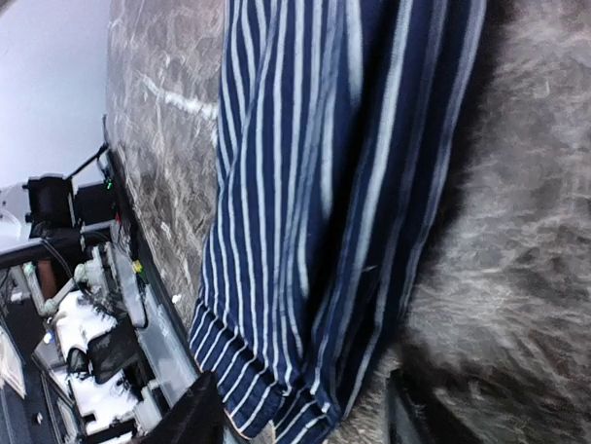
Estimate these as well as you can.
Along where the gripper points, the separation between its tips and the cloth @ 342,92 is 0.008 m.
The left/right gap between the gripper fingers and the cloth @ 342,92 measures 0.008 m to the right.
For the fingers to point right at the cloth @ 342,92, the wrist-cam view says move up.
